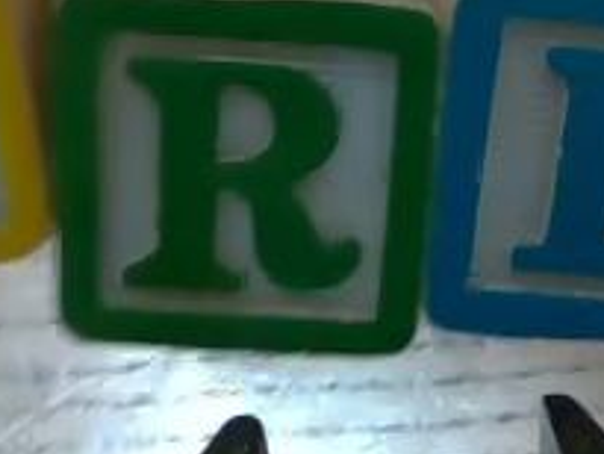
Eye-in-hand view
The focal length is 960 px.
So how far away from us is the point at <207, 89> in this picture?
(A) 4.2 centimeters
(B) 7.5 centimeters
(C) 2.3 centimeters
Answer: B
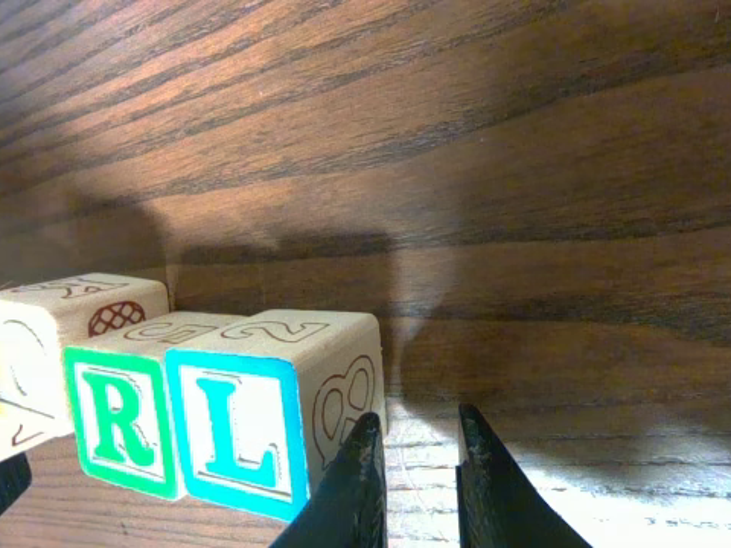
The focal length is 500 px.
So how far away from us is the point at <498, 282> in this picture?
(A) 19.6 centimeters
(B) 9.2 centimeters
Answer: B
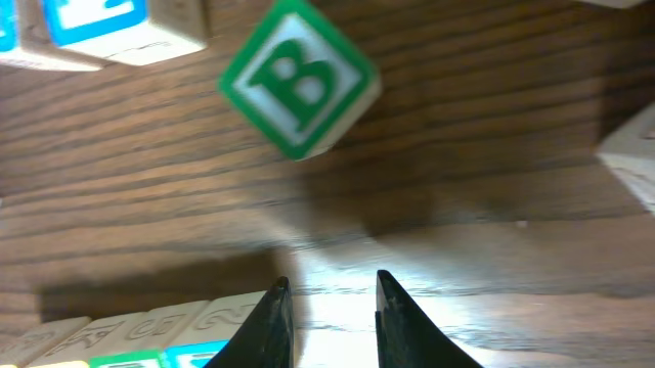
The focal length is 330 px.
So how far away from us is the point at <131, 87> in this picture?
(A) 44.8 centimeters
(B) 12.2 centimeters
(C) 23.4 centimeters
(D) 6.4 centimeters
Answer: B
